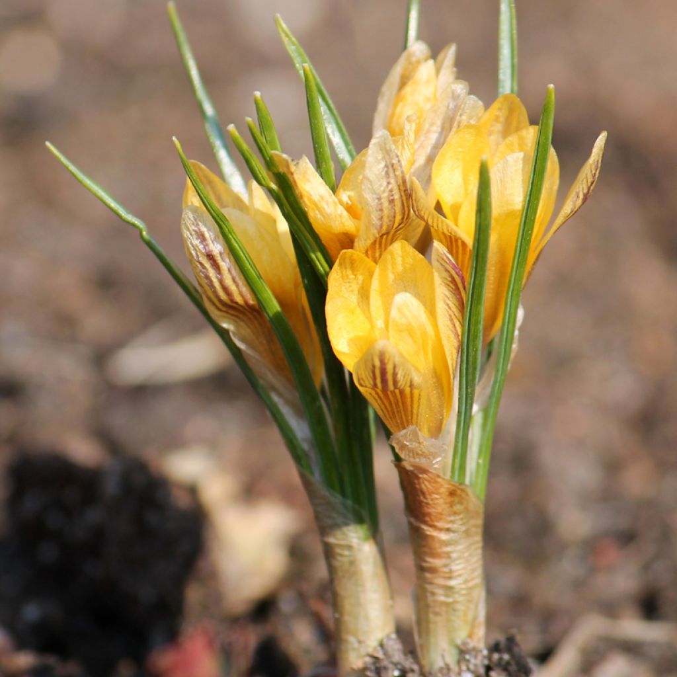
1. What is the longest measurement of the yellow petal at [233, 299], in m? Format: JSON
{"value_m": 0.028}
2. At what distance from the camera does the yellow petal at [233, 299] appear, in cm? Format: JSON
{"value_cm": 15.1}
